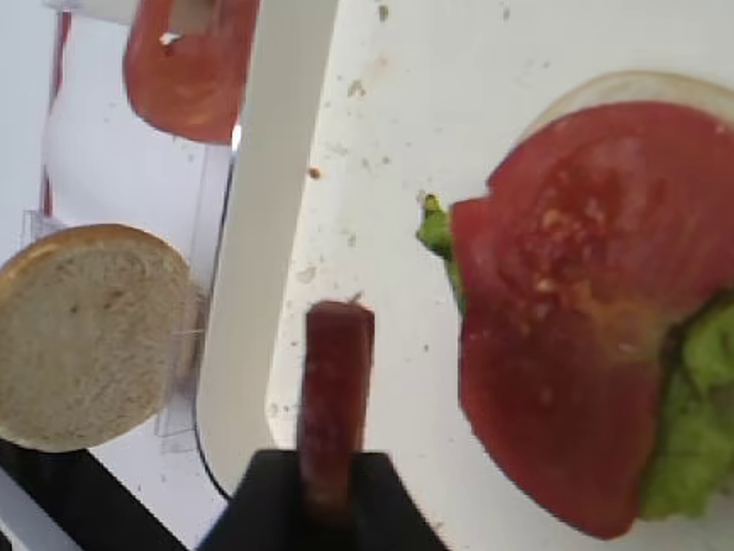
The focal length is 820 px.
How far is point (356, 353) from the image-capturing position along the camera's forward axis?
4.16 inches

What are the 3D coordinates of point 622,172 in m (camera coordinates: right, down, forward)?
(0.050, -0.020, 0.165)

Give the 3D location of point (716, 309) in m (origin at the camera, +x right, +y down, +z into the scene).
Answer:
(0.065, 0.006, 0.159)

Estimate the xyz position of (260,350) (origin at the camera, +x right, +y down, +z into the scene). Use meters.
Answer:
(-0.036, 0.025, 0.279)

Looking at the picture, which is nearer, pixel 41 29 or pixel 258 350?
pixel 258 350

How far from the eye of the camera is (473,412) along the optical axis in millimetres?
188

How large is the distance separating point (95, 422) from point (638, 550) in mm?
185

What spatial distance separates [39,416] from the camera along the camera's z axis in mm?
273

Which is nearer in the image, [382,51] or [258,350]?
[382,51]

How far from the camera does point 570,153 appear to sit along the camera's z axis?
0.171m

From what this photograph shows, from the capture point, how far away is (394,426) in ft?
0.803

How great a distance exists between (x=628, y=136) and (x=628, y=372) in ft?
0.149

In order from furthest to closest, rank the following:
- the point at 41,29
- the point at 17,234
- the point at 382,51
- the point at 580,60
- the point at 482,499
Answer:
the point at 17,234, the point at 41,29, the point at 382,51, the point at 482,499, the point at 580,60

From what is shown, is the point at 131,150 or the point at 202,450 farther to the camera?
the point at 131,150

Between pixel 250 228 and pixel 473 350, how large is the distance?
104 mm

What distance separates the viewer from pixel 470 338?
0.186 meters

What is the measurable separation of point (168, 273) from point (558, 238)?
0.157 metres

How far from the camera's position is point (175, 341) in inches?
11.72

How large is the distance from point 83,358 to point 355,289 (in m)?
0.098

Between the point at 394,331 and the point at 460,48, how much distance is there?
0.081m

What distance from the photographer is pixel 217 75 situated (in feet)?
0.874

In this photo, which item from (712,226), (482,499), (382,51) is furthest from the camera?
(382,51)

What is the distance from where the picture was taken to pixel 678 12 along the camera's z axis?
184 mm
